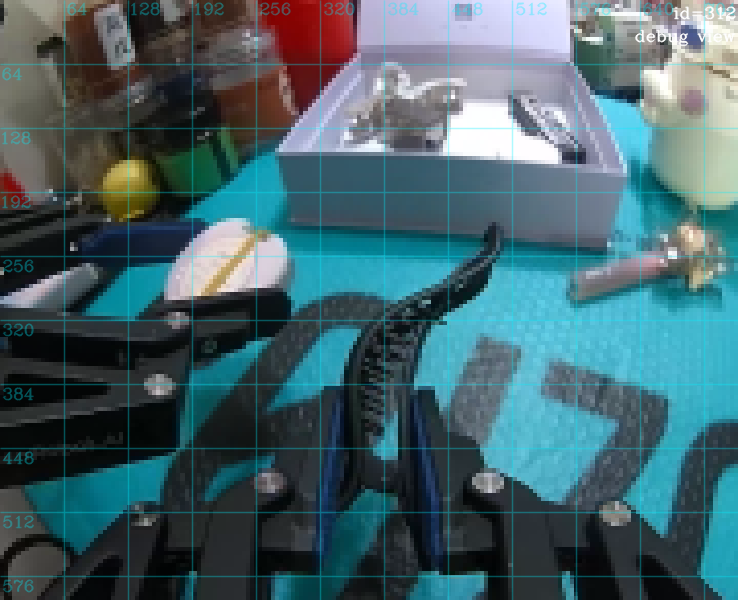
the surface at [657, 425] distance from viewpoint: 0.163 m
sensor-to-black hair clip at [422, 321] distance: 0.134 m
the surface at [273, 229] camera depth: 0.294 m
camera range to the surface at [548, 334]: 0.208 m
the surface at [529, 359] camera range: 0.200 m
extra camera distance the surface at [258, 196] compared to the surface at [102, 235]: 0.184 m
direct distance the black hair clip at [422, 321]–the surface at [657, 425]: 0.137 m
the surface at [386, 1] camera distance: 0.361 m
